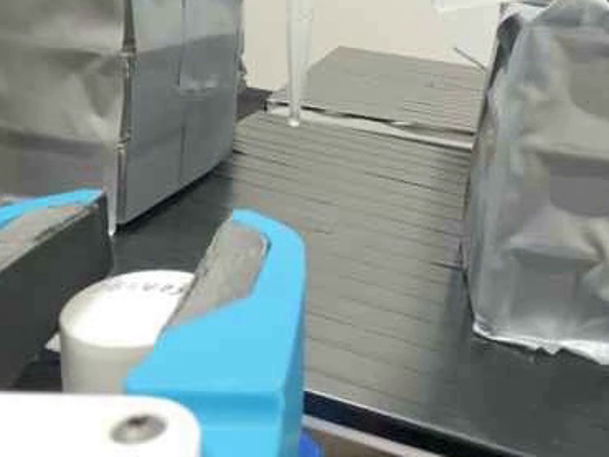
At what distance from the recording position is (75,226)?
128 millimetres

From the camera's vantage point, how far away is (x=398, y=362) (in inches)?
9.28

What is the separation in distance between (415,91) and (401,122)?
0.332ft

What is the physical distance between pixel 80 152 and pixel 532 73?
0.18 m

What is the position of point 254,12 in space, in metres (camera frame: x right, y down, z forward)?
(-0.082, -0.356, 1.170)

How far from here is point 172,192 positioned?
0.33 metres

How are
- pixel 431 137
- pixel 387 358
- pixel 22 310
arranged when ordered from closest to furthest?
1. pixel 22 310
2. pixel 387 358
3. pixel 431 137

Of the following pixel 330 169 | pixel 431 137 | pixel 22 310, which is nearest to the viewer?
pixel 22 310

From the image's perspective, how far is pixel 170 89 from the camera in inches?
12.08

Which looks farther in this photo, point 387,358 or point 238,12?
point 238,12

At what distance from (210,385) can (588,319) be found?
19.8cm

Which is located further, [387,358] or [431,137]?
[431,137]

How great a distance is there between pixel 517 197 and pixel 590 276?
38 mm

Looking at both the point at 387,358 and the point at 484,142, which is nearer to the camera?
the point at 387,358

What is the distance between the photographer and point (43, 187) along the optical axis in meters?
0.31

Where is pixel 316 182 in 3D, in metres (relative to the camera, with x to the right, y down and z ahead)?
(0.006, -0.024, 0.373)

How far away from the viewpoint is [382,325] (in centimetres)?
25.4

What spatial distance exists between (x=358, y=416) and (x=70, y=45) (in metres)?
0.17

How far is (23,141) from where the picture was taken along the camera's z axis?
11.85 inches

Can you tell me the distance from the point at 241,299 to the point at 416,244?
223 millimetres

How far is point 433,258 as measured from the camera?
304 millimetres

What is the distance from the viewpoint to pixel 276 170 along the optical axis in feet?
1.26

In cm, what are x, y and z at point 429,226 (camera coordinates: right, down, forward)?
(5.9, -0.1, 33.4)
